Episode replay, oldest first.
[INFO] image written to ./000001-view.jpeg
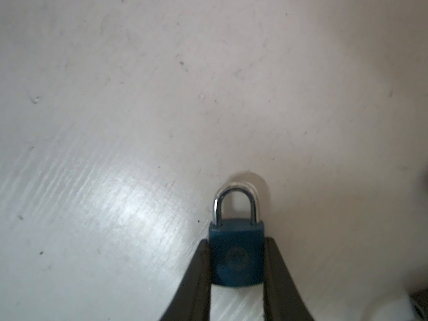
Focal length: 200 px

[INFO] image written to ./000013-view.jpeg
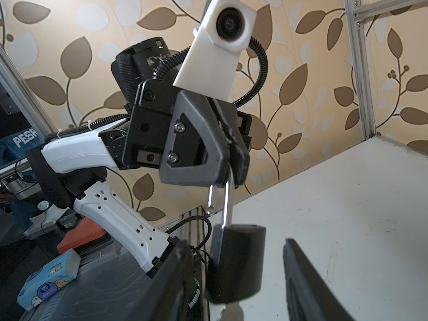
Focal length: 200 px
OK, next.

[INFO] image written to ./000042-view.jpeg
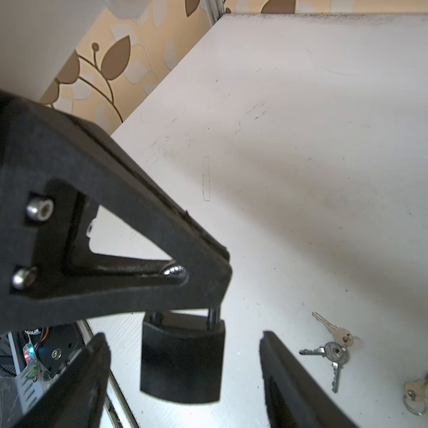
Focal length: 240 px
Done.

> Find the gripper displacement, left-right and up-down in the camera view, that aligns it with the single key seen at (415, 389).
Approximately 20.0 cm right and 13.6 cm down.
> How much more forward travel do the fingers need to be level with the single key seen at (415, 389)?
About 5.4 cm along the axis.
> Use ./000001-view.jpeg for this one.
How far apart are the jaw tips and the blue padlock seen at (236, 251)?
I'd put it at 0.9 cm.
